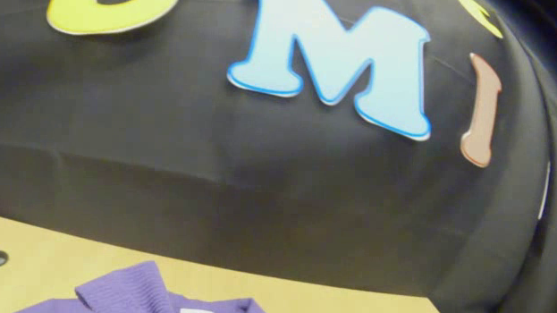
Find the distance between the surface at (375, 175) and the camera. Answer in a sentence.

Relative to the camera, the surface at (375, 175) sits at a depth of 54.1 cm.

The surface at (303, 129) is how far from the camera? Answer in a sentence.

The camera depth at the surface at (303, 129) is 50.5 cm.

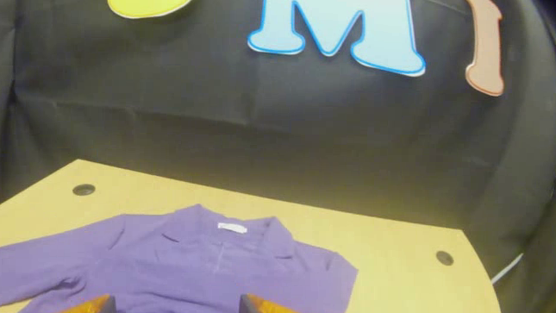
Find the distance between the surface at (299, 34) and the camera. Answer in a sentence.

Relative to the camera, the surface at (299, 34) sits at a depth of 50.3 cm.

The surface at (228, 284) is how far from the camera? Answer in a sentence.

The camera depth at the surface at (228, 284) is 32.9 cm.

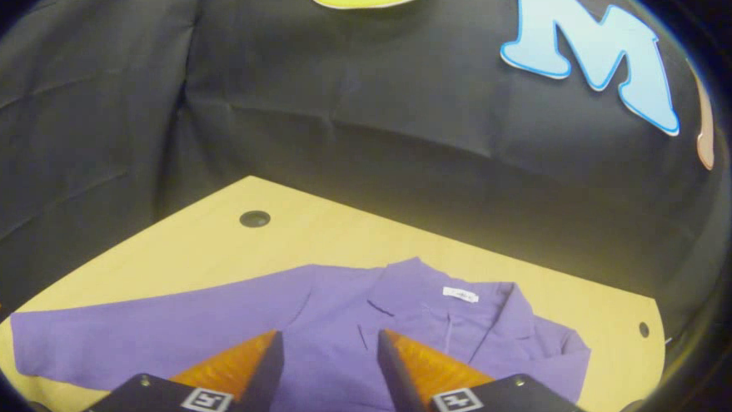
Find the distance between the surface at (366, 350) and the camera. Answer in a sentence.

Relative to the camera, the surface at (366, 350) sits at a depth of 23.6 cm.

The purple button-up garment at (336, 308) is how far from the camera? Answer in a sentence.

The camera depth at the purple button-up garment at (336, 308) is 28.6 cm.

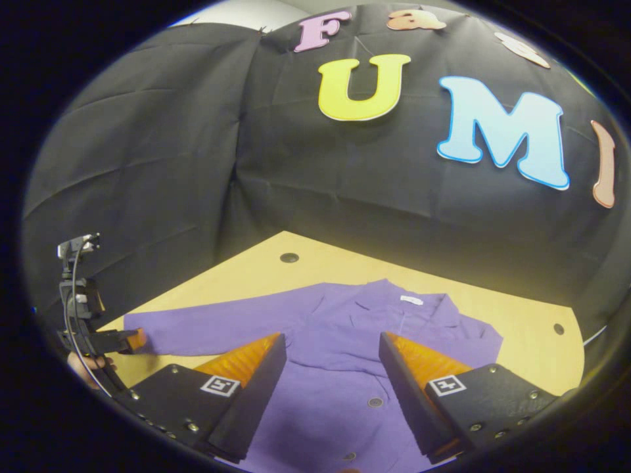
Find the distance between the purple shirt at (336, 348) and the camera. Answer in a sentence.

Relative to the camera, the purple shirt at (336, 348) sits at a depth of 30.8 cm.

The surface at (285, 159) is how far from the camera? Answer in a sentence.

The camera depth at the surface at (285, 159) is 68.4 cm.

